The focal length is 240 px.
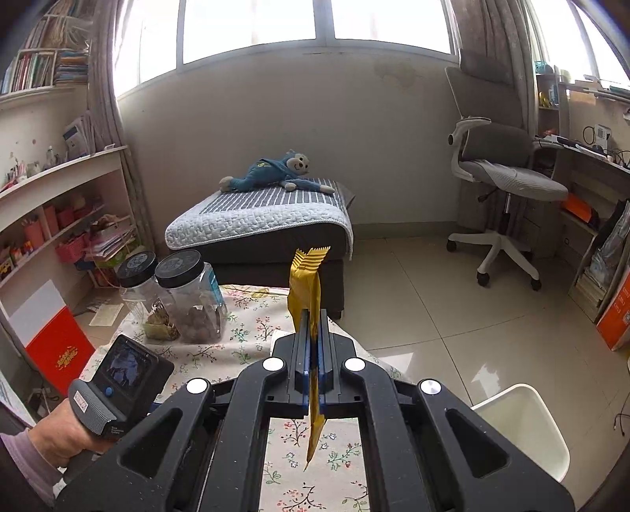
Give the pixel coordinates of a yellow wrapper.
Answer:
[307, 283]

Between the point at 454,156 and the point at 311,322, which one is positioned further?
the point at 454,156

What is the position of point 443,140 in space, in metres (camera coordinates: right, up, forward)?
(0.695, 0.634, 1.070)

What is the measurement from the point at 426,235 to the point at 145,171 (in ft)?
5.592

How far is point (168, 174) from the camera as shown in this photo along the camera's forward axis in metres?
1.125

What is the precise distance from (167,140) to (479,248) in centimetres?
182.4

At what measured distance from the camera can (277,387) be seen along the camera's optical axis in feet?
0.245

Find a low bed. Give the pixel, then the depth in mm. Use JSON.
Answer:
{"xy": [260, 224], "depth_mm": 634}

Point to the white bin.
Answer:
[520, 425]

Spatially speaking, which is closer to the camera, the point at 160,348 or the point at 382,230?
the point at 160,348

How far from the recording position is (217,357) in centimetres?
37.6

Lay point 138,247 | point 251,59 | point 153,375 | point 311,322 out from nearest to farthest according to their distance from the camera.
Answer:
point 311,322, point 153,375, point 251,59, point 138,247

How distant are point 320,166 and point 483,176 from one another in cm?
77.0

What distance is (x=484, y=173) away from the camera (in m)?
0.770

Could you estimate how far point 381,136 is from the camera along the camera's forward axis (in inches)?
42.57

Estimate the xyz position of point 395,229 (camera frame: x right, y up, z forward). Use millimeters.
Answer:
(456, 159, 1321)

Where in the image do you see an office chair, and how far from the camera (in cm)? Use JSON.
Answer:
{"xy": [508, 181], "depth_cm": 63.9}

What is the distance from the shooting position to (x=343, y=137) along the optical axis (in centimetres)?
108.7

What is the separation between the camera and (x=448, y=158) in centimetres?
112.0

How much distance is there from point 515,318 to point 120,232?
189.7 centimetres

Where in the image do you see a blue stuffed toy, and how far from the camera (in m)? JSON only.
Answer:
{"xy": [272, 173], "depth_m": 0.891}

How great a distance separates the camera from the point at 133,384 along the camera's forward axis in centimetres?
16.2
